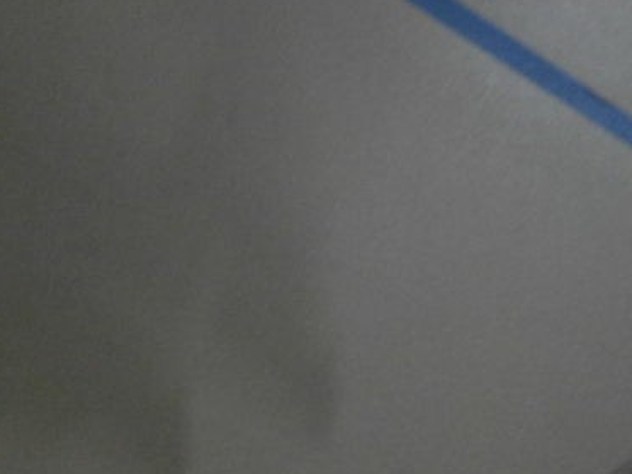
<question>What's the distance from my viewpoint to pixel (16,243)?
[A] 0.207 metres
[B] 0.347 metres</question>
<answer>A</answer>
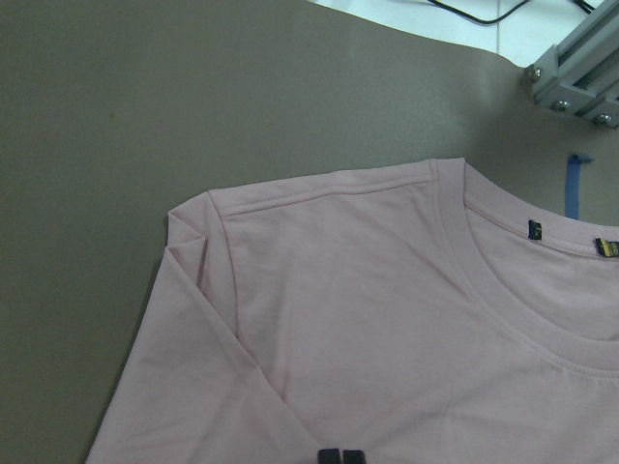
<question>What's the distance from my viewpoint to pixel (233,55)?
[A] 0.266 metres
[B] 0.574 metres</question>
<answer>A</answer>
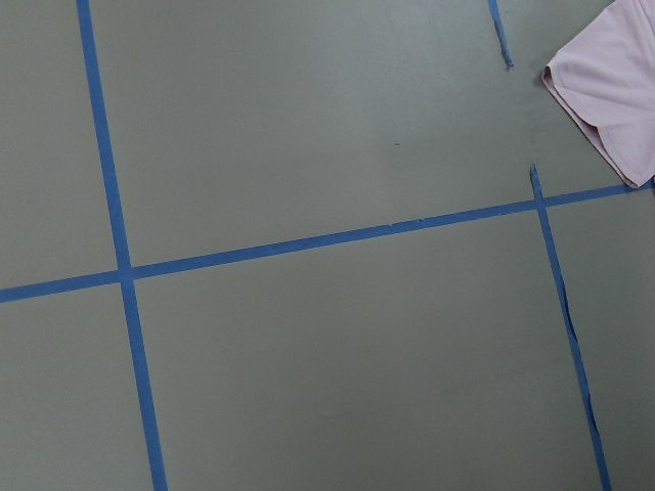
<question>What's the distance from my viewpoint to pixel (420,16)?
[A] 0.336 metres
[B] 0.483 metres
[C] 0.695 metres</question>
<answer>B</answer>
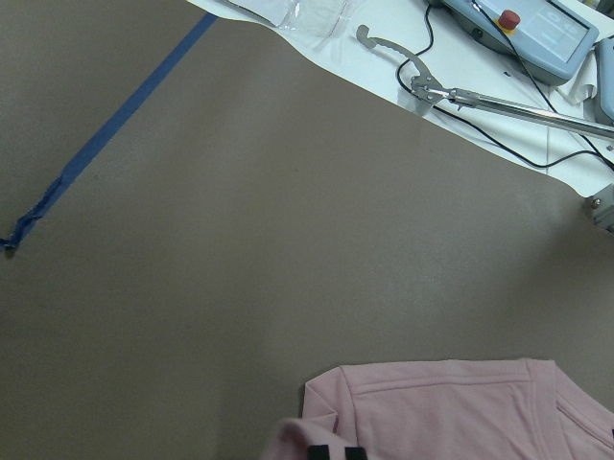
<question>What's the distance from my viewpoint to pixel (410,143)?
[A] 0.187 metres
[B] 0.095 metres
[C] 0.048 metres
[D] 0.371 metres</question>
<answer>D</answer>
